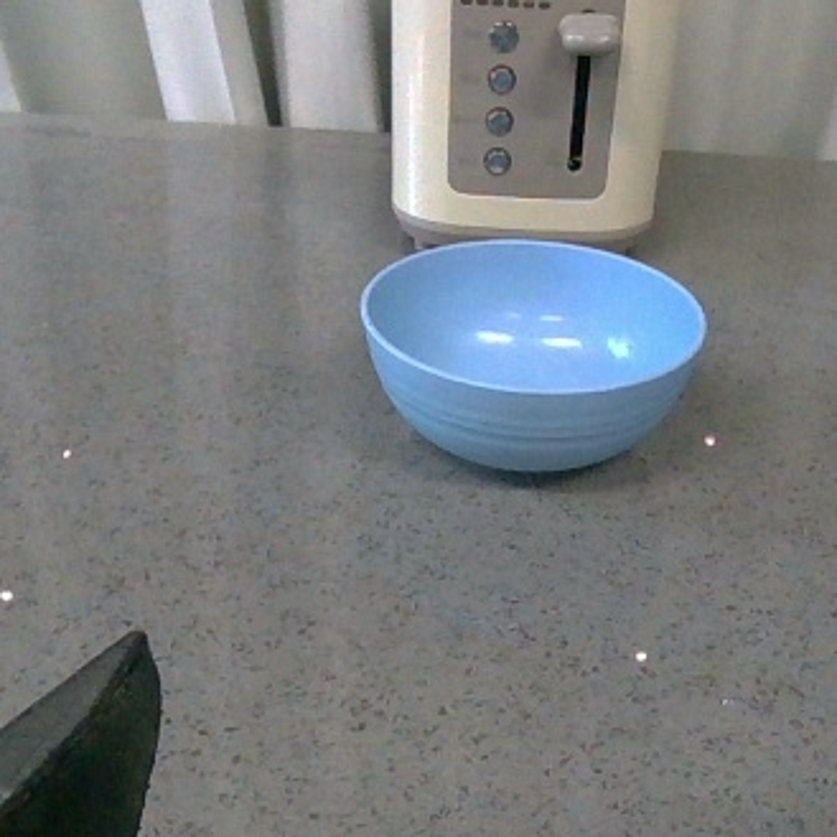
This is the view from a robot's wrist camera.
How far forward until the jaws are level with the blue bowl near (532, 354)? (in mm) Answer in a sentence. Answer: To be level with the blue bowl, the gripper must still advance 335 millimetres.
